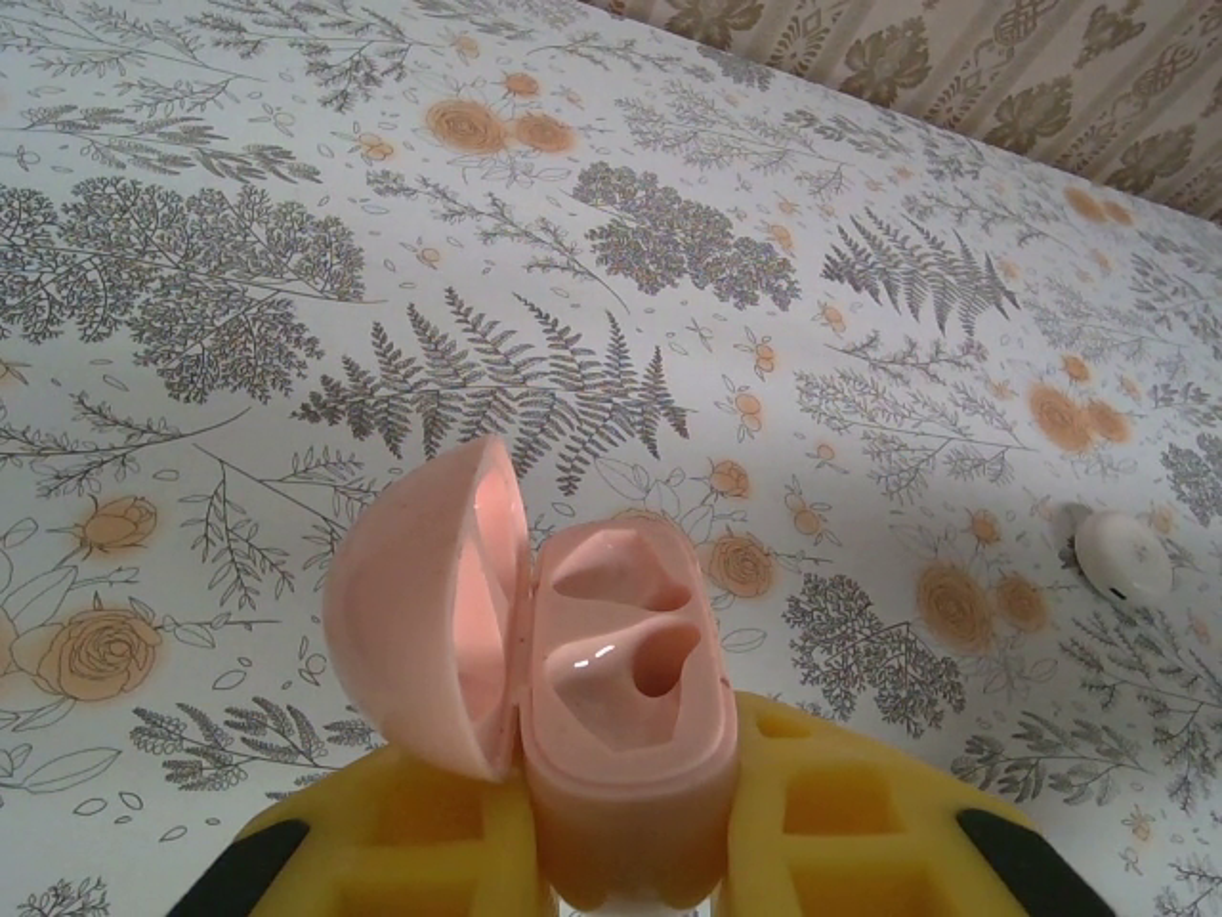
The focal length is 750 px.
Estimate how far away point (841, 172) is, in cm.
48.1
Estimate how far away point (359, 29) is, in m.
0.383
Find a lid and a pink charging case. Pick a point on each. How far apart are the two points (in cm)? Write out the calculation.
Lid: at (430, 572), depth: about 6.4 cm
Pink charging case: at (592, 658), depth: about 7.5 cm
Gap in the image plane: about 1.7 cm
Depth gap = 7.5 - 6.4 = 1.1 cm
Straight-line distance = sqrt(gap in the image plane^2 + depth gap^2) = sqrt(1.7^2 + 1.1^2) = 2.0 cm
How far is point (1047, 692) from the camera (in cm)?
32.3
